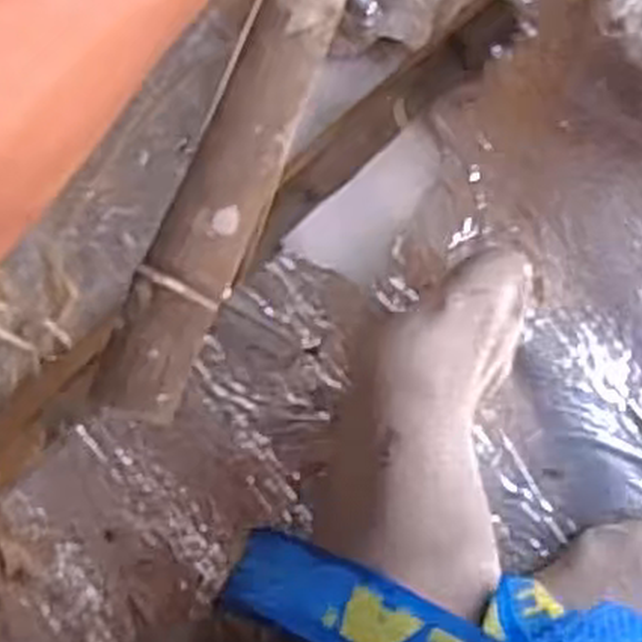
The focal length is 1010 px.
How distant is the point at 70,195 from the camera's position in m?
0.485

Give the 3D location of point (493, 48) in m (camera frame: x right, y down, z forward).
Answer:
(0.079, -0.126, 0.453)

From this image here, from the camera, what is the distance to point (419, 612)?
0.374 meters

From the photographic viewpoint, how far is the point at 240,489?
0.481 metres

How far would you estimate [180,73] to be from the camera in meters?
0.474

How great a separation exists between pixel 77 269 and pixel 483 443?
8.08 inches

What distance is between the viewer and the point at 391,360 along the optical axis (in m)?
0.400

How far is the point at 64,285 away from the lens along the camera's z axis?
49.4cm

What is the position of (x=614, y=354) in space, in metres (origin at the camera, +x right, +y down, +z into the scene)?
(0.134, 0.016, 0.449)

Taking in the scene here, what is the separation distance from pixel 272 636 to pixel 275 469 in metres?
0.100

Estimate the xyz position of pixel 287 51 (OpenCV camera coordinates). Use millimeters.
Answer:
(-12, -100, 376)

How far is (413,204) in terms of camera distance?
18.08 inches

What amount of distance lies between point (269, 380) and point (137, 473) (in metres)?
0.075

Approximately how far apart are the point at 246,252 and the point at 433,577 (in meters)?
0.140

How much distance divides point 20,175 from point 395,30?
237 millimetres

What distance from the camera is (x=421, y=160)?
45.9cm

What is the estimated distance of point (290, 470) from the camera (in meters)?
0.479

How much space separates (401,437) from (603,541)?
11.3 cm
